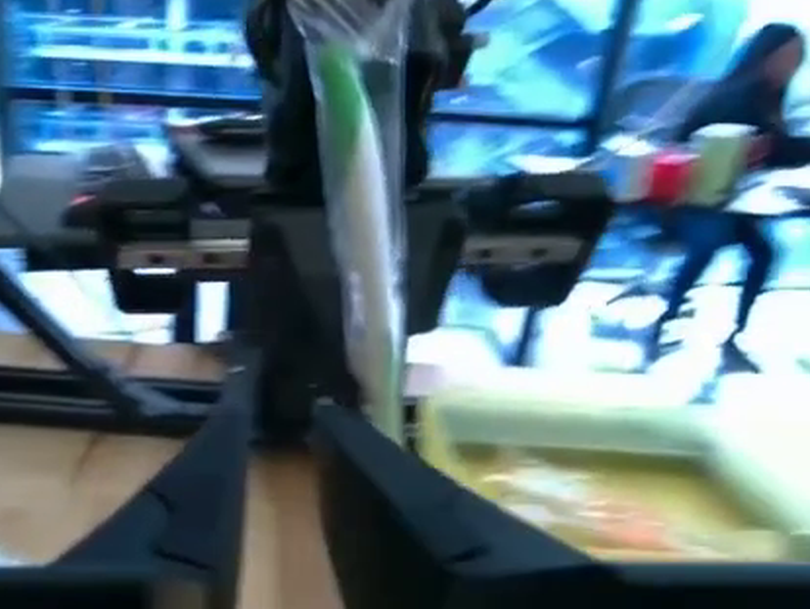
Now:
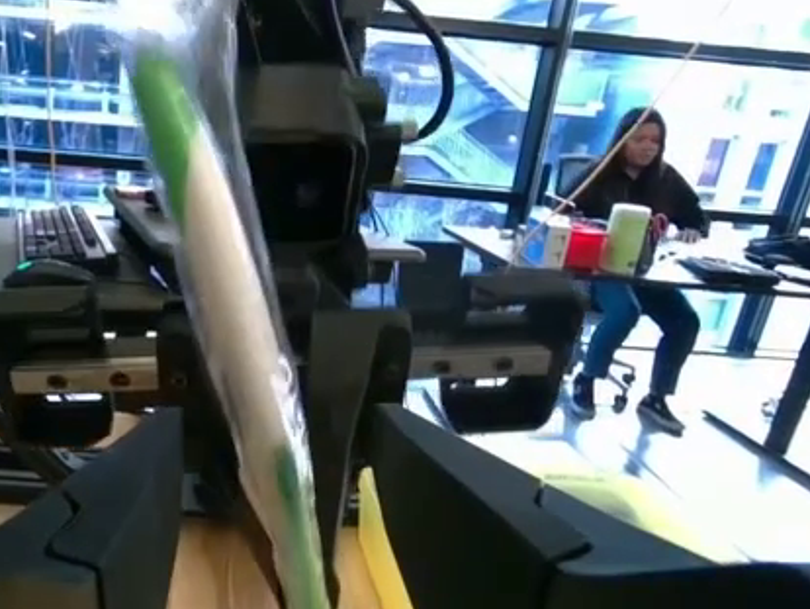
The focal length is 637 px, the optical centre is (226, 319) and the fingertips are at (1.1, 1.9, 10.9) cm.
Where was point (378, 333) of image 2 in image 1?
[441, 225]
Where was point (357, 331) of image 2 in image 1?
[427, 228]
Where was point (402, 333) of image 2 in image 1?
[459, 226]
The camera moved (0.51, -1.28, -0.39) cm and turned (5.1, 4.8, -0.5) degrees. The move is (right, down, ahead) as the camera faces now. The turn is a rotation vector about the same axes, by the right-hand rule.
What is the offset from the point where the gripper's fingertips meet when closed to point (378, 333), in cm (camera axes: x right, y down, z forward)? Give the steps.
In image 1: (441, 225)
Lens distortion: small
Without the rotation = (441, 225) rotated by (-5.1, -4.8, 0.5) degrees = (382, 286)
Shift in y = 286 - 333 = -47 px
Pixels from centre = 286 - 319 = -33 px
Depth = (focal length * move down - pixels from centre * move ahead) / shift = (637 * (-1.28) - (-33) * (-0.39)) / (-47) = (-815.36 - 12.87) / (-47) = -828.23 / (-47) = 17.6 cm
Right of the camera = (x - centre x) * depth / focal length = (378 - 226) * 17.6 / 637 = 4.2 cm
Down from the camera = (y - centre y) * depth / focal length = (333 - 319) * 17.6 / 637 = 0.4 cm
Offset = (right, down, depth) - fingertips = (4.2, 0.4, 17.6) - (1.1, 1.9, 10.9) = (3.1, -1.5, 6.7) cm
Between the fingers? no
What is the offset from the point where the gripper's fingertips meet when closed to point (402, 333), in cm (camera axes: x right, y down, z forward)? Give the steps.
In image 1: (459, 226)
Lens distortion: small
Without the rotation = (459, 226) rotated by (-5.1, -4.8, 0.5) degrees = (399, 287)
Shift in y = 287 - 333 = -46 px
Pixels from centre = 287 - 319 = -32 px
Depth = (focal length * move down - pixels from centre * move ahead) / shift = (637 * (-1.28) - (-32) * (-0.39)) / (-46) = (-815.36 - 12.48) / (-46) = -827.84 / (-46) = 18.0 cm
Right of the camera = (x - centre x) * depth / focal length = (402 - 226) * 18.0 / 637 = 5.0 cm
Down from the camera = (y - centre y) * depth / focal length = (333 - 319) * 18.0 / 637 = 0.4 cm
Offset = (right, down, depth) - fingertips = (5.0, 0.4, 18.0) - (1.1, 1.9, 10.9) = (3.9, -1.5, 7.1) cm
Between the fingers? no
